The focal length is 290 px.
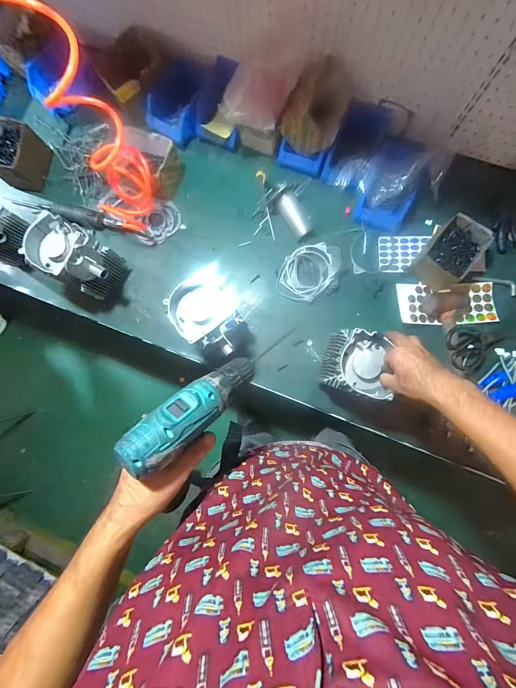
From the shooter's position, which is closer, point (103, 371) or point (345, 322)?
point (345, 322)

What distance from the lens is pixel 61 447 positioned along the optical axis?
1.58 meters

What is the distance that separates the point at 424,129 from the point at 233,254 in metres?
0.56

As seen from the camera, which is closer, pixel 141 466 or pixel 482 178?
pixel 141 466

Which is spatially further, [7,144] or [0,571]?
[0,571]

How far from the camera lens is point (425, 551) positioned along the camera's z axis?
220 mm

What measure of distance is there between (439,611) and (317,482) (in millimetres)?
161

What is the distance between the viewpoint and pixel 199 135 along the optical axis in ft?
2.59

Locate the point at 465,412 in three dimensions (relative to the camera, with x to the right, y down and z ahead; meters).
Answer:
(0.268, 0.089, 0.370)

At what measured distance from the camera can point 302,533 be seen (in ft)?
0.86

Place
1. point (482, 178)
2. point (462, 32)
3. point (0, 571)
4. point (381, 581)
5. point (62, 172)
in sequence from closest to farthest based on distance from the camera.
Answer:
point (381, 581) → point (462, 32) → point (482, 178) → point (62, 172) → point (0, 571)

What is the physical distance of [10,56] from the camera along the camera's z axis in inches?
31.55

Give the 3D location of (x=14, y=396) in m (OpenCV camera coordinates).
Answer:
(-1.342, 0.289, 1.581)

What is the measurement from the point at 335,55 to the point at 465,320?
26.86 inches

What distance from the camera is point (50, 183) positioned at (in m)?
0.83

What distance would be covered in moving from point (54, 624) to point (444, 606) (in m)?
0.33

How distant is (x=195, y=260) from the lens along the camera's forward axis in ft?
2.63

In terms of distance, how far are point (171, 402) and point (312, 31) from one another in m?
0.81

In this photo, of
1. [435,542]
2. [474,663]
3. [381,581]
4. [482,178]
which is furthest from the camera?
[482,178]

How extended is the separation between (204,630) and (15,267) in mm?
1018

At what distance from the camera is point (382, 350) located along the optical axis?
1.813 feet

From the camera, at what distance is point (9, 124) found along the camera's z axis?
77.8cm

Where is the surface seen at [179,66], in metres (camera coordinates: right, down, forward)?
(-0.210, -0.741, 0.764)
